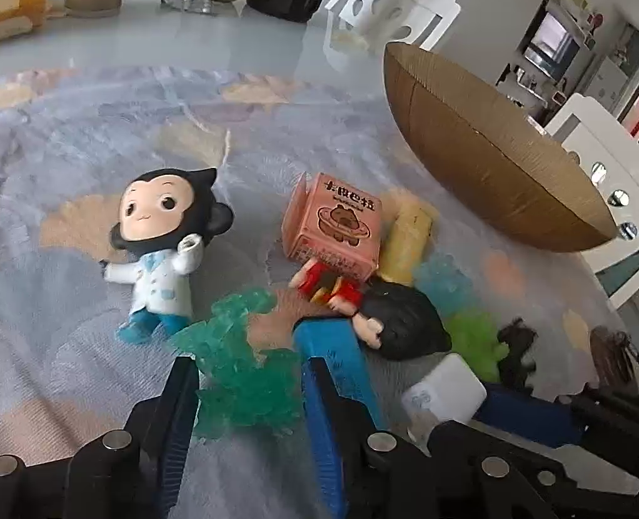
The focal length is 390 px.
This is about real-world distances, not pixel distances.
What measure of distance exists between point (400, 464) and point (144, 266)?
10.4cm

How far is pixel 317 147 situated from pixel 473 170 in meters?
0.107

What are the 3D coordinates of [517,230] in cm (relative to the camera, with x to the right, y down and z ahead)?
(14.7, -2.2, 25.6)

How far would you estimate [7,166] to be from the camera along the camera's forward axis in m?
0.142

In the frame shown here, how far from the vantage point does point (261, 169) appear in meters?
0.219

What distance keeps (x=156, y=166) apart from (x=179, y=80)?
0.112m

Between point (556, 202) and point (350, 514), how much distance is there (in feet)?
0.711

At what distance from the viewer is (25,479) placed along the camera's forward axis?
2.09 inches

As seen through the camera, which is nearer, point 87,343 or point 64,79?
point 87,343

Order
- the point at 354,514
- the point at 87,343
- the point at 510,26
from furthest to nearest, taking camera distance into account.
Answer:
the point at 510,26, the point at 87,343, the point at 354,514

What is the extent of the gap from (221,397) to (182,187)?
2.98 inches

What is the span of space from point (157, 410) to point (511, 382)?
0.552 ft

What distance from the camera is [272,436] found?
0.124m

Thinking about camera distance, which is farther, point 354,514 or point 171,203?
point 171,203

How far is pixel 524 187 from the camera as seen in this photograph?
0.211 m

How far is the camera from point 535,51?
3.294 meters

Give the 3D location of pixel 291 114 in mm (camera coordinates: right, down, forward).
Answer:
(-18, -111, 281)

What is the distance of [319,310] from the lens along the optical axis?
0.163 metres

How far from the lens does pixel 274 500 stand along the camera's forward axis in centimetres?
10.9

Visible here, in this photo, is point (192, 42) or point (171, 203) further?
point (192, 42)

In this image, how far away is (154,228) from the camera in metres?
0.124

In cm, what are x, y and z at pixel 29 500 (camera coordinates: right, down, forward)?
(-5.7, 5.1, 5.0)

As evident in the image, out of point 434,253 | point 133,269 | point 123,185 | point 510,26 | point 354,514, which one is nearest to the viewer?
point 354,514
